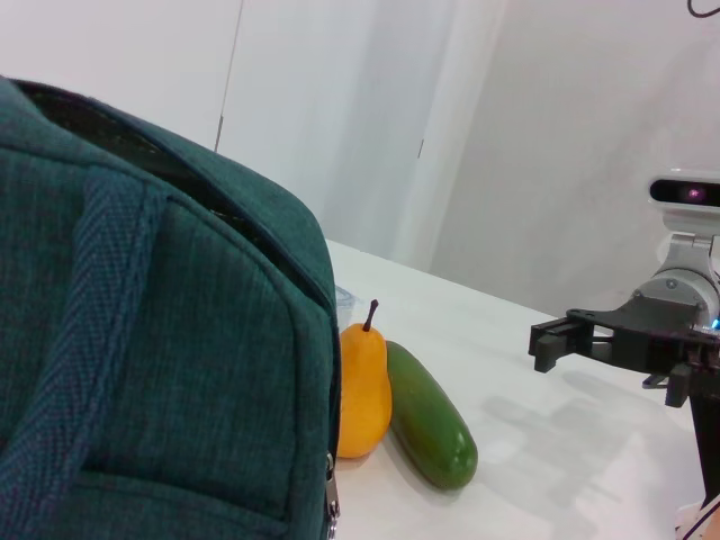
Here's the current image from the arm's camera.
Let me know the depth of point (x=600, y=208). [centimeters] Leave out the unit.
150.8

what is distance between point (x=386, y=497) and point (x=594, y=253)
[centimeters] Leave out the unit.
123.6

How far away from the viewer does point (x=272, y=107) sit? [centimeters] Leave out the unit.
85.8

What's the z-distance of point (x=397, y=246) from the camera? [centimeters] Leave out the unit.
144.0

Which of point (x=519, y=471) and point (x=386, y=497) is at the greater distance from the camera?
point (x=519, y=471)

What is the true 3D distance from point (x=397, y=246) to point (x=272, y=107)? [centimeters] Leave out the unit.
63.1

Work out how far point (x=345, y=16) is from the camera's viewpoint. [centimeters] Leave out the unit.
93.7

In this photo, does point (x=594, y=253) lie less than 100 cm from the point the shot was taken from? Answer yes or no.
no

